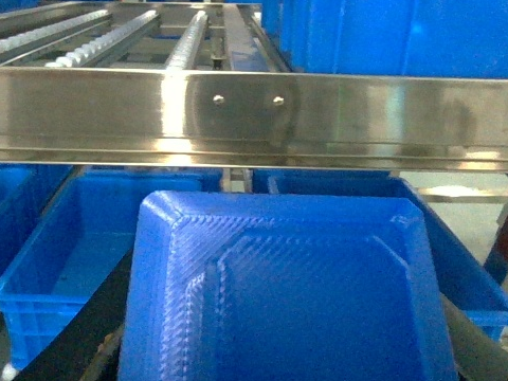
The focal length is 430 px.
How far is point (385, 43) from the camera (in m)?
0.394
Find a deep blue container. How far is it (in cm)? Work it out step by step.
Position in the image: (248, 289)
Edges: (129, 292), (437, 292)
Size in pixels = 437 - 129 = 308 px
Real size: about 4.6 cm
Depth = focal length * real size / size in pixels = 430 * 4.6 / 308 = 6.4 cm
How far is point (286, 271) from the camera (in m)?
0.063
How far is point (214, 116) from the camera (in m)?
0.409
